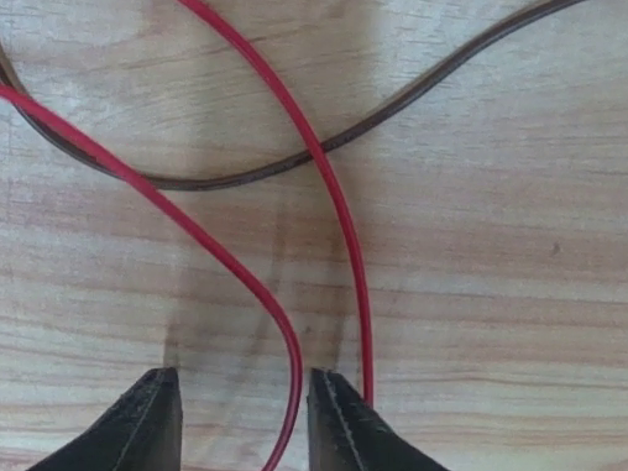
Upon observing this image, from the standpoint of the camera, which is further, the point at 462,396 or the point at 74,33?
the point at 462,396

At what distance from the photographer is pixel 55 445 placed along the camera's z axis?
0.514ft

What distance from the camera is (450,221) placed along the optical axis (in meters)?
0.141

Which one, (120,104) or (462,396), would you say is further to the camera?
(462,396)

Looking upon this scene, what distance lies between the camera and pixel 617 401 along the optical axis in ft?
0.525

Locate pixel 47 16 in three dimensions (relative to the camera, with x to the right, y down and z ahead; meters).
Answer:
(-0.041, -0.034, 0.122)

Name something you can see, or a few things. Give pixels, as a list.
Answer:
- dark brown cable [208, 186]

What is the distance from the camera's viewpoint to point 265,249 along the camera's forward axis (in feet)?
0.462

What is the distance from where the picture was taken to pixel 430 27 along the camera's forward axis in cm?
12.7

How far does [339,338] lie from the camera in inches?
5.90

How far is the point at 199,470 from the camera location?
0.161 meters

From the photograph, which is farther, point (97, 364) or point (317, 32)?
point (97, 364)

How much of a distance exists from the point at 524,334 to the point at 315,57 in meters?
0.065

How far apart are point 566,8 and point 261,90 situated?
0.155 feet

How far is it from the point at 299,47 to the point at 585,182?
5.4 cm

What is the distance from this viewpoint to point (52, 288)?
0.464 ft

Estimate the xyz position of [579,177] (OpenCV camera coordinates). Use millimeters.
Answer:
(44, -9, 139)

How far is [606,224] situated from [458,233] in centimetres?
2.6
